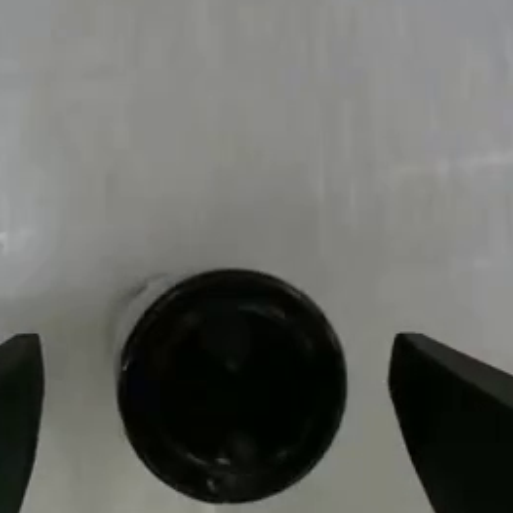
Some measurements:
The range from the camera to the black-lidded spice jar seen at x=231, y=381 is 0.123m.
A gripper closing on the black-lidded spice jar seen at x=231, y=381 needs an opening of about 0.045m.
